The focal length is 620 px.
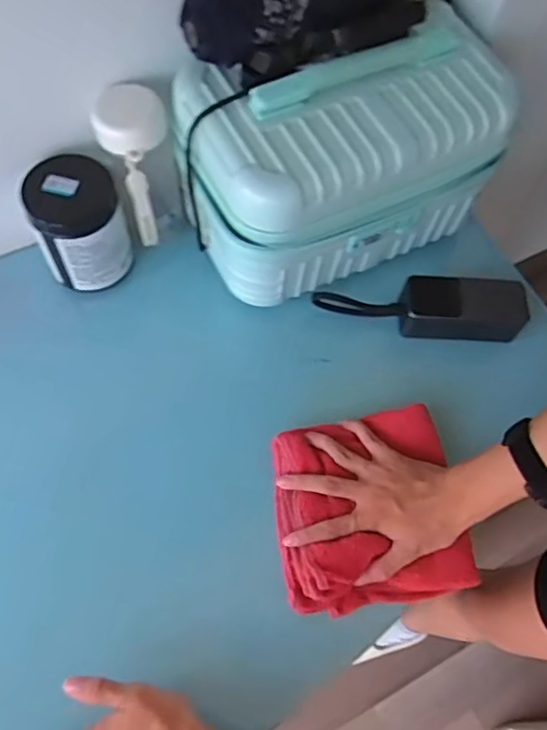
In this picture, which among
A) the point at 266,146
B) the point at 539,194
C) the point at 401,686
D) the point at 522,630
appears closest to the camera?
the point at 266,146

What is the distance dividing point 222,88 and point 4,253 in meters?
0.328

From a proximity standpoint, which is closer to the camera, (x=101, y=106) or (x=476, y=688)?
(x=101, y=106)

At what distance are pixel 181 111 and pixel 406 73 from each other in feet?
0.691

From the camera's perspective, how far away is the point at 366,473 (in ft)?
1.926

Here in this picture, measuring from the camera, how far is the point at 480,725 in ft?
3.827

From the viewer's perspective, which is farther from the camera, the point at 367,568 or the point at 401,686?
the point at 401,686

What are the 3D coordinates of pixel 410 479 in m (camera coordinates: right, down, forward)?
(0.125, 0.105, 0.568)

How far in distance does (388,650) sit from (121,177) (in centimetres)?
100.3

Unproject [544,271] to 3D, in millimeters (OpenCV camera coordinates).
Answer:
(694, -239, 1591)

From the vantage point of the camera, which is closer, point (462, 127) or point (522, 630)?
point (462, 127)

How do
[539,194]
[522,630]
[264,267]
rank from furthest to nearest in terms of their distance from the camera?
[539,194]
[522,630]
[264,267]

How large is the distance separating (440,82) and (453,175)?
3.35 inches

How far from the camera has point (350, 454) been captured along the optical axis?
0.596 metres

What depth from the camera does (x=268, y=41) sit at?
547 millimetres

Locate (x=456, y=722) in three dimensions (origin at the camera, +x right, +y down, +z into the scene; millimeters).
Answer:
(346, 674, 1165)

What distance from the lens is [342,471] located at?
59.2 centimetres

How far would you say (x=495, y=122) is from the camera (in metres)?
0.576

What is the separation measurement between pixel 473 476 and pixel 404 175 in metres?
0.276

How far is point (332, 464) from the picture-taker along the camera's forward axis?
598 mm

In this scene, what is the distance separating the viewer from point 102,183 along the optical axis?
2.040 feet

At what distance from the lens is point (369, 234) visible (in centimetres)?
61.3

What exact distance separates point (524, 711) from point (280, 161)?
1152mm
